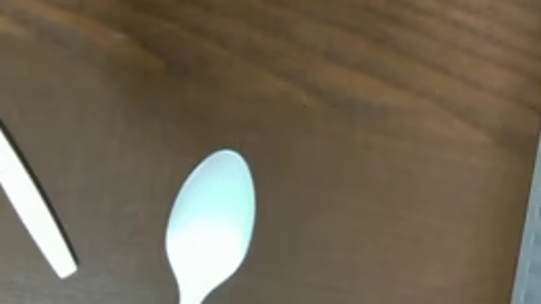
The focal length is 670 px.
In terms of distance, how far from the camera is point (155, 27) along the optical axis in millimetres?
302

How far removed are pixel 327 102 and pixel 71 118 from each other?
117 millimetres

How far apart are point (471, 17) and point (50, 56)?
0.20 meters

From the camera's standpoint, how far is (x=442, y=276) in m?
0.32

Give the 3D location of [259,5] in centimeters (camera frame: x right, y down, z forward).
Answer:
(-0.6, -6.8, 31.2)

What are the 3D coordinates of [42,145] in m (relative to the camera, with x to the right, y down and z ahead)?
(-0.100, -0.003, 0.290)

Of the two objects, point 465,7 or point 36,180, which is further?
point 465,7

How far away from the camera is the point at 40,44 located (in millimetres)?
292

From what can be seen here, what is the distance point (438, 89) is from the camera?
32.8 centimetres

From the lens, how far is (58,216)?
290mm

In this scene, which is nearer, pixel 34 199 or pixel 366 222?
pixel 34 199

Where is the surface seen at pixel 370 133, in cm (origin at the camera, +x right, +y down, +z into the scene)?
(4.7, -0.9, 32.0)

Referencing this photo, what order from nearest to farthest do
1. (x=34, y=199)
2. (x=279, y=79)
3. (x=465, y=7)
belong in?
(x=34, y=199) → (x=279, y=79) → (x=465, y=7)

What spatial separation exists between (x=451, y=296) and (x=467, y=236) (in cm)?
3.0

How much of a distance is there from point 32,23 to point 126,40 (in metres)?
0.04

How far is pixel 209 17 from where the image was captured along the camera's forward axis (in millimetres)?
308

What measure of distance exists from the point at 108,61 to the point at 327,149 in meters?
0.11

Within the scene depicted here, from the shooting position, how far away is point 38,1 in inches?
11.52

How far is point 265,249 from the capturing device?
307 mm

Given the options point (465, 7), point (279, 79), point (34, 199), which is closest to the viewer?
point (34, 199)

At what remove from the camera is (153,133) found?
300mm

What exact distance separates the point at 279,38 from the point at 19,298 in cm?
16.4

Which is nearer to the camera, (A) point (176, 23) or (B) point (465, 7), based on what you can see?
(A) point (176, 23)
